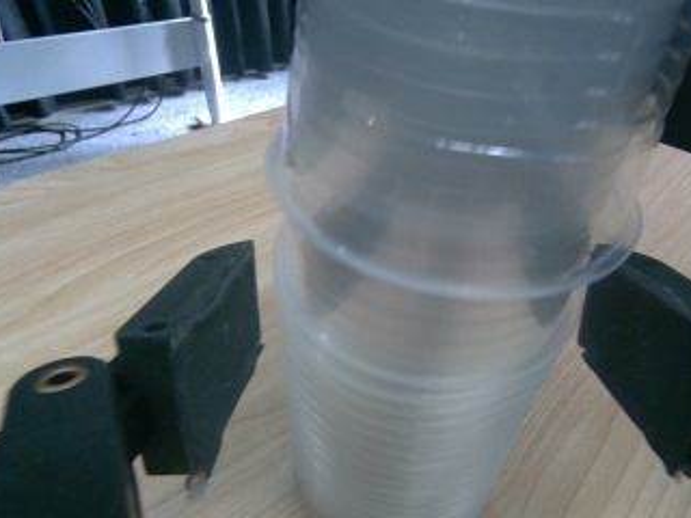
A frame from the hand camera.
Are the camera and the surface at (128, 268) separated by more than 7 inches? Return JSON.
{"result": true}
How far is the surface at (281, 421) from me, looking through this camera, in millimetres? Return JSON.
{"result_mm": 184}
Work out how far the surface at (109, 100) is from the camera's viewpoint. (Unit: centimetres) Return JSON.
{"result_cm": 191.8}
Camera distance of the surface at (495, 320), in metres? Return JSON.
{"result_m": 0.086}
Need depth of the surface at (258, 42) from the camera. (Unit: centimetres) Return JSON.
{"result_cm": 210.8}
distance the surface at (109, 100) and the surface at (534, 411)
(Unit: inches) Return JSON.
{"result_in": 83.5}
